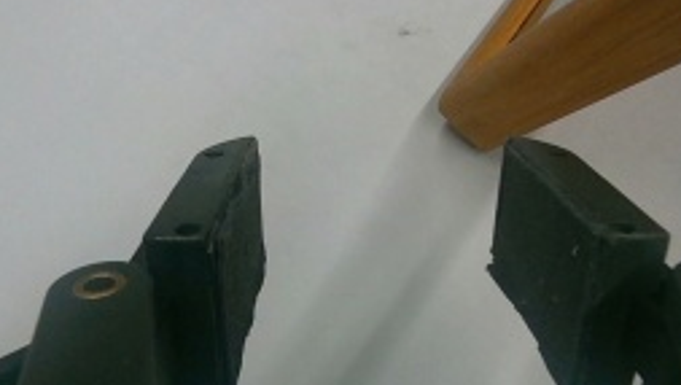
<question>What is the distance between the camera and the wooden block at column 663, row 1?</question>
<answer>roughly 0.104 meters</answer>
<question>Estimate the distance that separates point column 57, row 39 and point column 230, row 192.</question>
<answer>roughly 0.139 meters</answer>
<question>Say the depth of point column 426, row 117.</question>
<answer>roughly 0.182 meters</answer>
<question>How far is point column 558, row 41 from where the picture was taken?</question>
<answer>roughly 0.128 meters</answer>
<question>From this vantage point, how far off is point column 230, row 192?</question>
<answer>roughly 0.089 meters</answer>
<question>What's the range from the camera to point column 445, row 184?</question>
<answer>roughly 0.171 meters</answer>
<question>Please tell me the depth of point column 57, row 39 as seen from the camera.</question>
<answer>roughly 0.193 meters</answer>
